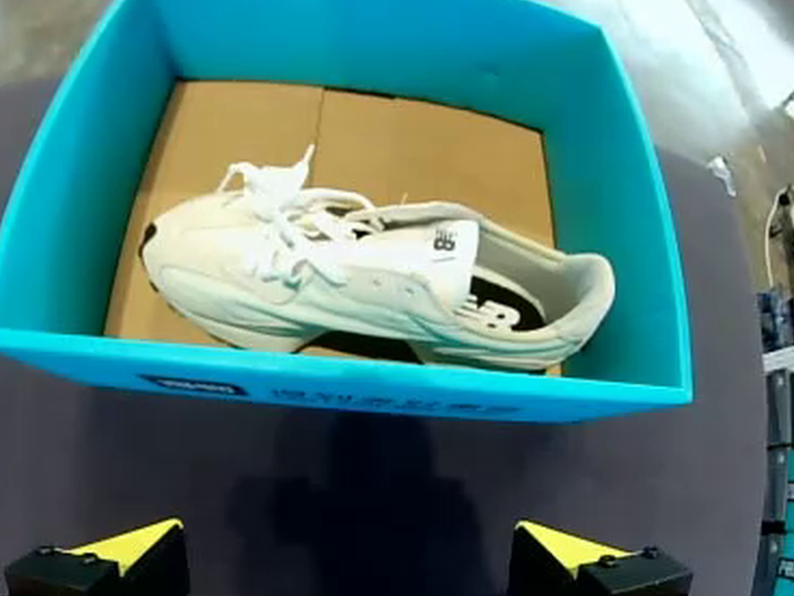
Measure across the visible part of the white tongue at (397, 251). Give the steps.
Actual span ≈ 5.9 cm
Endpoints: (356, 244), (473, 266)
Span in pixels = √((473 − 356)² + (266 − 244)²) = 119 px
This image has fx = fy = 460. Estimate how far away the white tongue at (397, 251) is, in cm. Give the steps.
Distance from the camera = focal length × actual span ÷ span in pixels = 460 × 5.9 ÷ 119 = 22.8 cm
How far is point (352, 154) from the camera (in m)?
0.35
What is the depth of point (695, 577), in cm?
31.5
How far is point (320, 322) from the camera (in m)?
0.25
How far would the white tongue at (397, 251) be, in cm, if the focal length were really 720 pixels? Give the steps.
Distance from the camera = focal length × actual span ÷ span in pixels = 720 × 5.9 ÷ 119 = 35.7 cm
